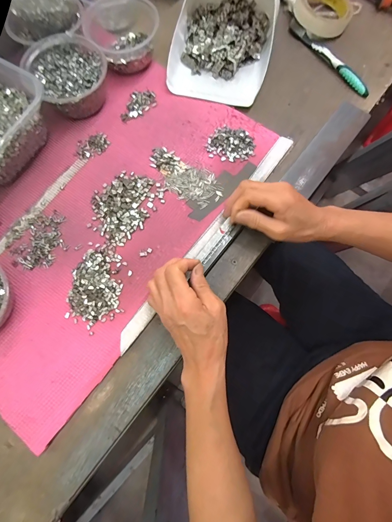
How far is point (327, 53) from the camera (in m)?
0.457
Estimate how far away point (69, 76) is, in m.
0.397
